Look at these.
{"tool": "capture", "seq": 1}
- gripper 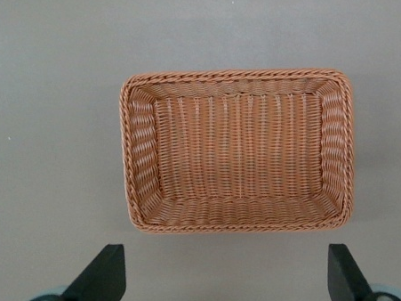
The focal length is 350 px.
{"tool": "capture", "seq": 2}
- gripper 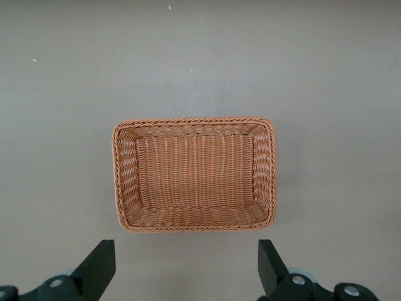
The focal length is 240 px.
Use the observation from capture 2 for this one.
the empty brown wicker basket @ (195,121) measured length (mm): 343
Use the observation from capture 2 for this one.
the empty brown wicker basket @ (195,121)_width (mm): 239
